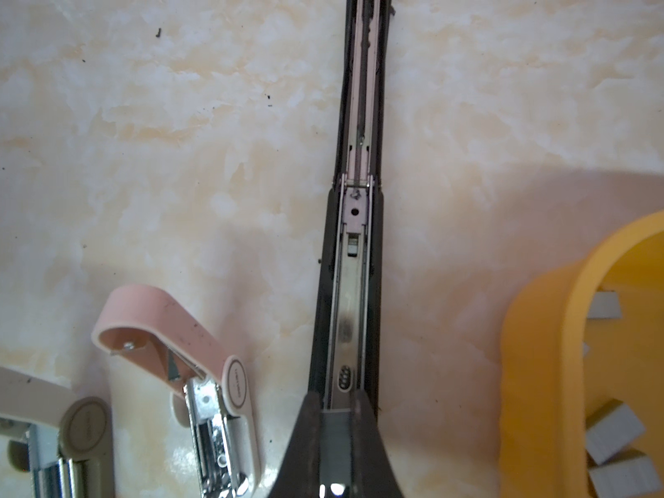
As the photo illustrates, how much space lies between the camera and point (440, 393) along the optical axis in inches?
5.54

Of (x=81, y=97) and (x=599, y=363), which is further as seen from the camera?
(x=81, y=97)

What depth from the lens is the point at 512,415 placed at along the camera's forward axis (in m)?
0.119

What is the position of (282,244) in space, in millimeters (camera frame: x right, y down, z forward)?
(-29, -3, 163)

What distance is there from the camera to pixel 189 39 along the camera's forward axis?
0.199m

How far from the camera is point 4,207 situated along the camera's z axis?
18.2 cm

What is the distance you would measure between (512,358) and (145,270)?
19.9 centimetres

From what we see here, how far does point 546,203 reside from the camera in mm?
157

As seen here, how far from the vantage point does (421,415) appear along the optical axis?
0.457 ft

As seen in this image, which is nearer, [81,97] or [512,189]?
[512,189]

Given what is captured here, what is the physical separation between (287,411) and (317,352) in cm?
4.2

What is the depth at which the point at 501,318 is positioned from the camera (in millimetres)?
146

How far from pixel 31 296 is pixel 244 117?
164 mm

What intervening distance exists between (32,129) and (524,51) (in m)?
0.332

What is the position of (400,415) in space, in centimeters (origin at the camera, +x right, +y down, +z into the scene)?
(3.4, 7.8, 14.0)

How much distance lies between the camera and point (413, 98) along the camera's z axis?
0.176m

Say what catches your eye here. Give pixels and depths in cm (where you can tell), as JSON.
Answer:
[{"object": "long black stapler", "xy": [361, 242], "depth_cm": 13.2}, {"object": "yellow tray", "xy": [549, 345]}]

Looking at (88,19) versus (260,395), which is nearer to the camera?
(260,395)
